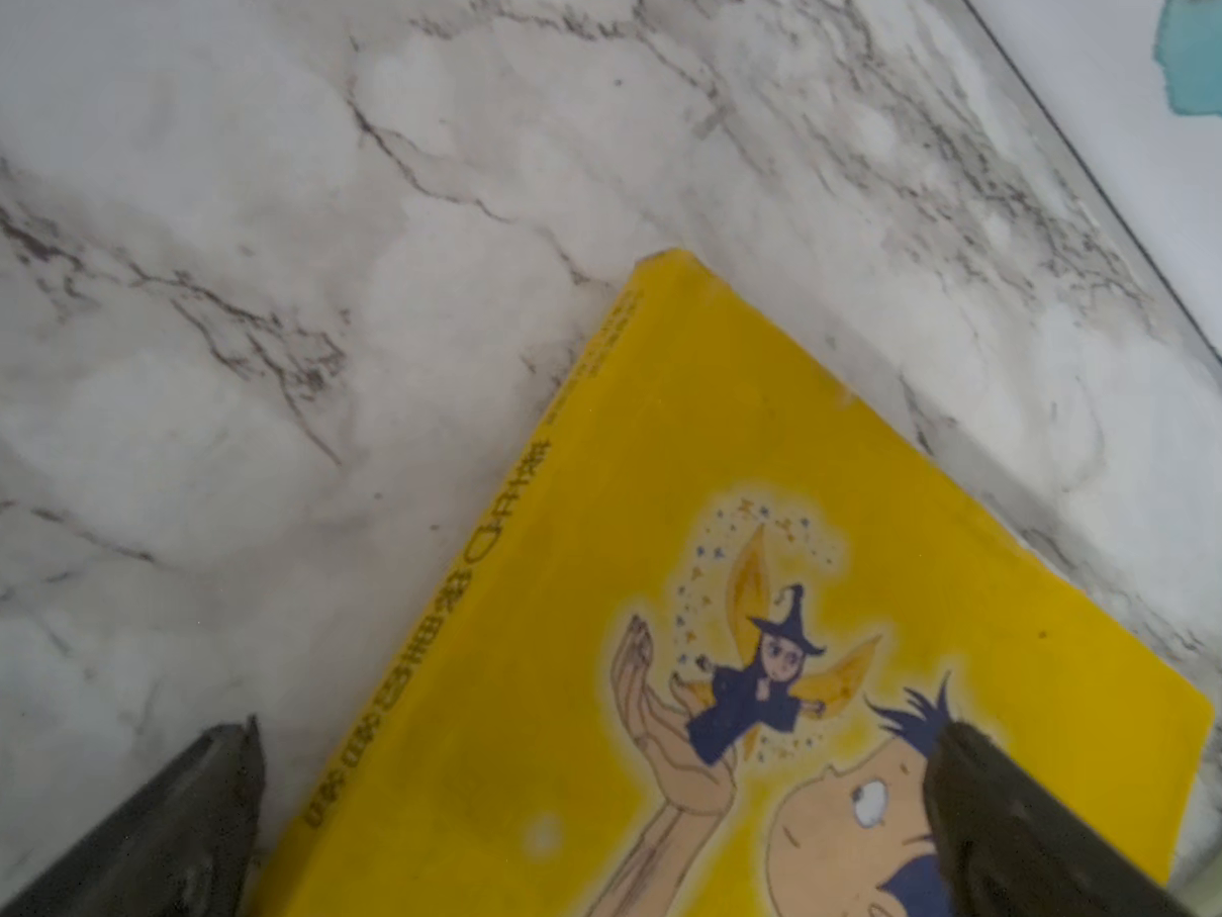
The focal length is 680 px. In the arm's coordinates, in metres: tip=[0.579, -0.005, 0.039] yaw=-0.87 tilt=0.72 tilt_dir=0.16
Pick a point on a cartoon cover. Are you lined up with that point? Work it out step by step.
Cartoon cover: at (500, 746)
Spot straight below the gripper: (533, 709)
Gap right in the picture ≈ -0.005 m
Gap up in the picture ≈ -0.005 m
Picture right, in the arm's axes = (cos(yaw), sin(yaw)) = (cos(-0.87), sin(-0.87)) = (0.645, -0.764)
Picture up, in the arm's axes = (-sin(yaw), cos(yaw)) = (0.764, 0.645)
Move = gap right × picture right + gap up × picture up = -0.005 × (0.645, -0.764) + (-0.005) × (0.764, 0.645) = (-0.007, 0.001) m
Target = tip + move = (0.579, -0.005) + (-0.007, 0.001) = (0.572, -0.004) m
Distance to move = √((-0.007)² + 0.001²) = 0.007 m
Lined up (within 0.02 m)? 0.007 < 0.02, so yes
